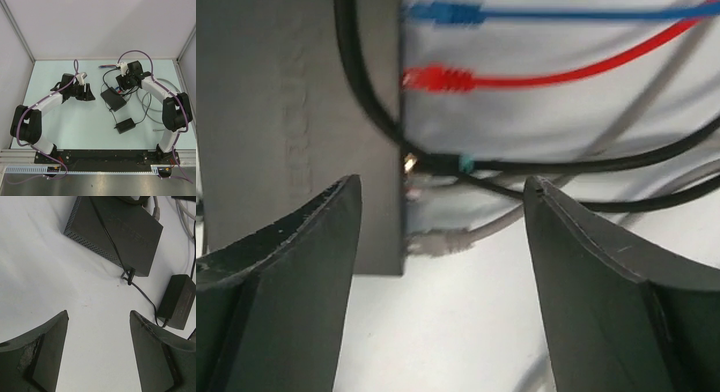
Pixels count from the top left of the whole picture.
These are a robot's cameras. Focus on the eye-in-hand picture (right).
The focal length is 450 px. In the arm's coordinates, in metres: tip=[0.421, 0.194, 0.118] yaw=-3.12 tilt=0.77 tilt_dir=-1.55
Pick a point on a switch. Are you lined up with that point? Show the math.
Switch: at (267, 48)
Where the gripper would land if lowered straight down: (444, 149)
Gap right in the image ≈ -0.079 m
Gap up in the image ≈ 0.048 m
Image right, in the arm's axes = (cos(yaw), sin(yaw)) = (cos(-3.12), sin(-3.12)) = (-1.000, -0.022)
Image up, in the arm's axes = (-sin(yaw), cos(yaw)) = (0.022, -1.000)
Move = gap right × image right + gap up × image up = -0.079 × (-1.000, -0.022) + 0.048 × (0.022, -1.000) = (0.080, -0.046) m
New position = tip + move = (0.421, 0.194) + (0.080, -0.046) = (0.501, 0.148) m
Distance to move = √(0.080² + (-0.046)²) = 0.092 m
Lined up (within 0.02 m)? 0.092 ≥ 0.02, so no
